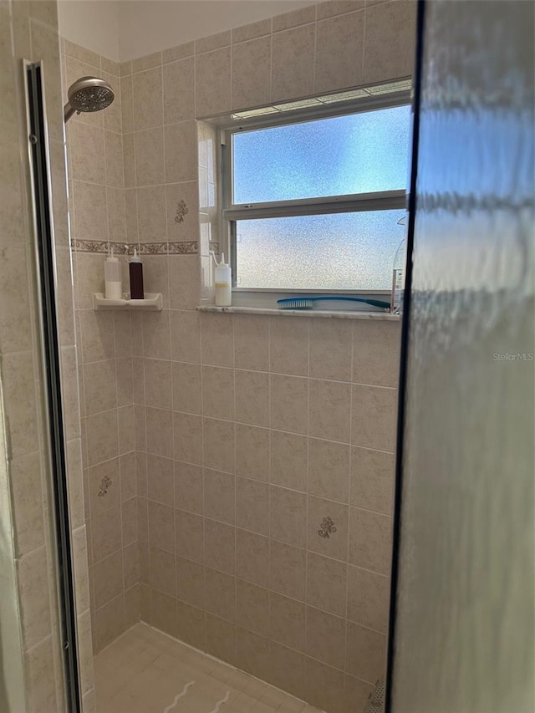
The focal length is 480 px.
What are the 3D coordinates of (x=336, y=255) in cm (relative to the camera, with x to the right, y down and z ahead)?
(23, -34, 162)

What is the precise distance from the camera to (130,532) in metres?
2.04

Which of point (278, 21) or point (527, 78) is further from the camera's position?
point (278, 21)

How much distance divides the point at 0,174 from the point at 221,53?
1.09m

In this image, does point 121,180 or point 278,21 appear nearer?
point 278,21

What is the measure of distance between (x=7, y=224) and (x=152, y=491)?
1.45m

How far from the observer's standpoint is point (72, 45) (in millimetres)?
1611

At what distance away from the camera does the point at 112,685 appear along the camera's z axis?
1779 mm

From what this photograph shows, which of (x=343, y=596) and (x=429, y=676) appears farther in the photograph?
(x=343, y=596)

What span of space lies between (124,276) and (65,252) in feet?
3.37

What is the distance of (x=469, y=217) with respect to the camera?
0.29m

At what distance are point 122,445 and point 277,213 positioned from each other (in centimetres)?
110

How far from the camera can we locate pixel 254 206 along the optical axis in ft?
5.72

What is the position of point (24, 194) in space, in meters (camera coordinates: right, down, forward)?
(-0.40, -0.27, 0.79)

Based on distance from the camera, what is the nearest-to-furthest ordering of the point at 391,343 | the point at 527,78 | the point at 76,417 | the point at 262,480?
the point at 527,78
the point at 76,417
the point at 391,343
the point at 262,480

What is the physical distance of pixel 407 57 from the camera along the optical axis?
128 centimetres

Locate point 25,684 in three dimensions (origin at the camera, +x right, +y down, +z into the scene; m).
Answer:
(-0.44, 0.60, 0.88)

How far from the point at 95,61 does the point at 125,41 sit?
0.15m

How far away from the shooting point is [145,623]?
2.09m

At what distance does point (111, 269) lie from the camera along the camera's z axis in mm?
1771

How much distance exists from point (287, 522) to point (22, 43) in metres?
1.48

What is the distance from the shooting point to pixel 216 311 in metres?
1.70

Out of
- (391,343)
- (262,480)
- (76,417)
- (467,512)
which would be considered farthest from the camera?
(262,480)
